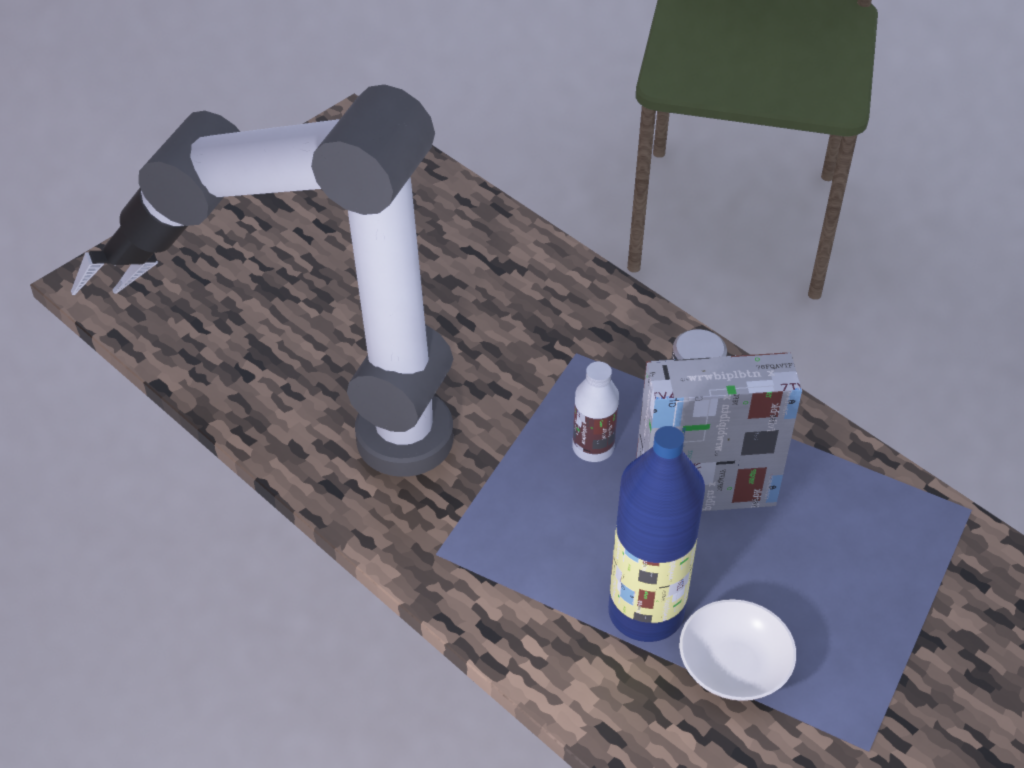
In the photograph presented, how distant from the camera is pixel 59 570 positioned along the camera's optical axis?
274.5cm

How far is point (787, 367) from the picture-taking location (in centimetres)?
174.8

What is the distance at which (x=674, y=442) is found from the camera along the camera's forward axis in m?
1.549

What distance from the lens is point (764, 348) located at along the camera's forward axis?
10.228ft

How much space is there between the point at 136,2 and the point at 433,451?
7.867 feet

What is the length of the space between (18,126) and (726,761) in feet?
8.338

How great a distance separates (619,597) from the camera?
67.80 inches

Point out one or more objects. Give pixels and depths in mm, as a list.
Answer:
- bottle [595,414]: 1862 mm
- bowl [737,649]: 1747 mm

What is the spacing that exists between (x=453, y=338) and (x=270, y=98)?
1.750 meters

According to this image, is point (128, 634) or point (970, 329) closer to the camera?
point (128, 634)

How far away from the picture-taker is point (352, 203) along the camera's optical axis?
1.601 metres

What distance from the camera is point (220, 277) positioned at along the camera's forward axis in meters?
2.142

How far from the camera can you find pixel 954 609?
179.1 cm

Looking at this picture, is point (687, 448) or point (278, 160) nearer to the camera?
point (278, 160)

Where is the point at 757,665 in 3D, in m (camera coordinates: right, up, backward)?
(0.275, -0.315, -1.733)

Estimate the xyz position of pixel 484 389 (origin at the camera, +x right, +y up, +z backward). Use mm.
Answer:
(-36, -7, -2010)

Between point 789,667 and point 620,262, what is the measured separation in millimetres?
1676
